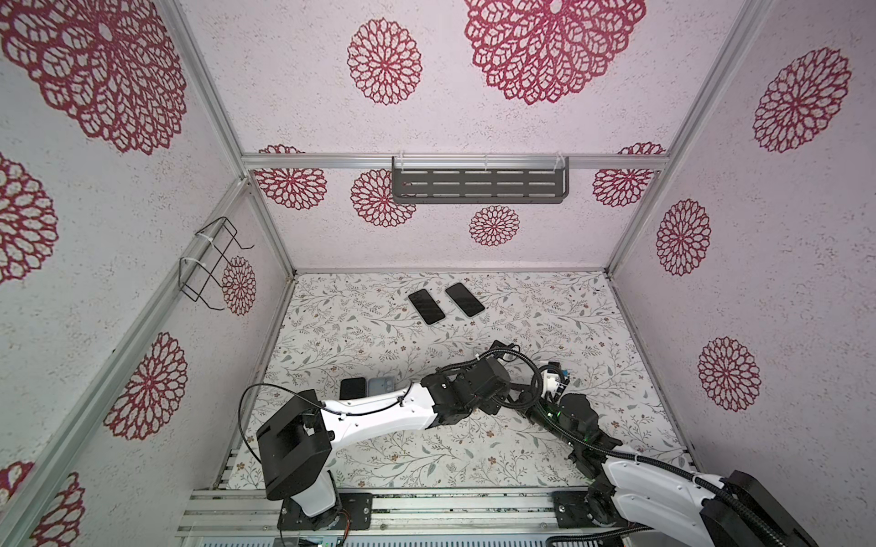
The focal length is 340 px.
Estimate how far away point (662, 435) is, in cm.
87.2
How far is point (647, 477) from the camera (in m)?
0.54
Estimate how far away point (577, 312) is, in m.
1.12
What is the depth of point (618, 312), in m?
1.13
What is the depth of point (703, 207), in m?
0.86
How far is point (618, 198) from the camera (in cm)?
106.5
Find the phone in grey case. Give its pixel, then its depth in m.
(430, 311), 1.119 m
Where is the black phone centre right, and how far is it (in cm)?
(464, 298), 114.6 cm
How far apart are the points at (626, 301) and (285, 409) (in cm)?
116.9
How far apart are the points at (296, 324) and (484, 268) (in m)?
0.69
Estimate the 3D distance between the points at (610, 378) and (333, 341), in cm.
82.5
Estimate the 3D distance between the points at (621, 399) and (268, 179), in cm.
118.6
